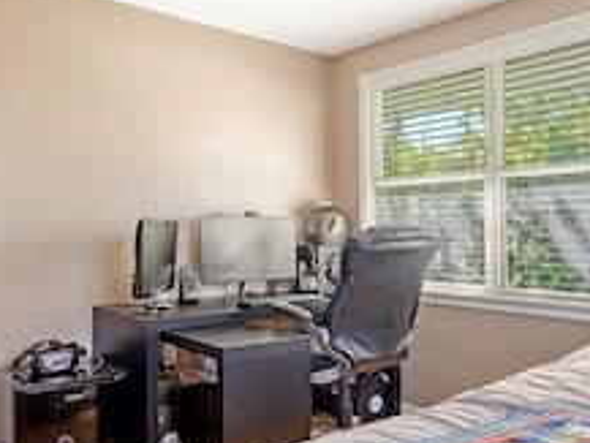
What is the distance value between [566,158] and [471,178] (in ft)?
1.94

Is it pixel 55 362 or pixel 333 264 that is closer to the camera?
pixel 55 362

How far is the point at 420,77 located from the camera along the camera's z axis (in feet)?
11.6

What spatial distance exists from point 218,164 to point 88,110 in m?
0.75

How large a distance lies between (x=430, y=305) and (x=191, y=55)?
1.93 meters

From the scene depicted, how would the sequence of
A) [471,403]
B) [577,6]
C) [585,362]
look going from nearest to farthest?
[471,403], [585,362], [577,6]

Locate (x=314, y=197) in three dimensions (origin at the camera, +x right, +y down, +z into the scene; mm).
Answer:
(163, -162, 4086)

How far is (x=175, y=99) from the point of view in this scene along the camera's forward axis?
3507mm

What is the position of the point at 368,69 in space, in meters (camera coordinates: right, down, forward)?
(0.49, -0.96, 3.88)

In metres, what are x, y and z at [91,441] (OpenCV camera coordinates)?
(-0.80, 0.90, 2.70)

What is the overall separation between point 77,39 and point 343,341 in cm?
196

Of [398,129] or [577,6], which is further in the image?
[398,129]

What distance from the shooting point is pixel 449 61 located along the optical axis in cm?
335

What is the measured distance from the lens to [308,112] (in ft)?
13.3

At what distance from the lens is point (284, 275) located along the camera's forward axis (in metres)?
3.53

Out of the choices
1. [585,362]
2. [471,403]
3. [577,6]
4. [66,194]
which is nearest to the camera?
[471,403]

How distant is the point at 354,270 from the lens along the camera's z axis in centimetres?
240

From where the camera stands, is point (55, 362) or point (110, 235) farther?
point (110, 235)

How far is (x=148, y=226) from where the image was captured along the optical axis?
2.99 metres

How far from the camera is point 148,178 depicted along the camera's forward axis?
343cm

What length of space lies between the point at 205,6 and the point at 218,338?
1.74 metres

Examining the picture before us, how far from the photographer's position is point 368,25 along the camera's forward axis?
354 cm

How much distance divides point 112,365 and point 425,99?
217cm
